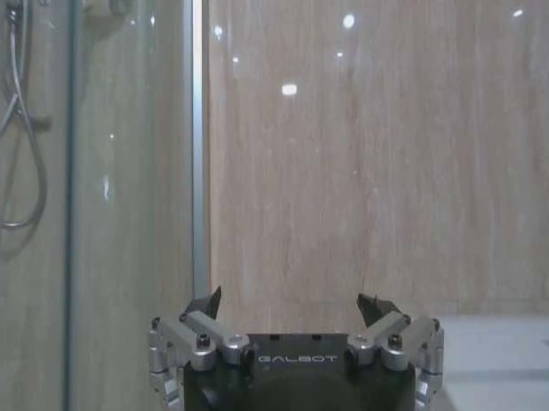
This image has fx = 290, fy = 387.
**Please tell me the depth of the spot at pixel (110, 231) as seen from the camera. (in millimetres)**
Looks like 702 millimetres.

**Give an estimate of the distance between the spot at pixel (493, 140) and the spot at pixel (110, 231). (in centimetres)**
92.2 centimetres

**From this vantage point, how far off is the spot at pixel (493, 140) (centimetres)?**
The camera is 63.1 centimetres from the spot at pixel (493, 140).

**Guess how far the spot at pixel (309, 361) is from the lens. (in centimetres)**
Estimated at 12.1 centimetres.

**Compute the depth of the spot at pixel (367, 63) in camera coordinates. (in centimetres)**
Maybe 68.7 centimetres.

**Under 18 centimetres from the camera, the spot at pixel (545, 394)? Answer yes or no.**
No.

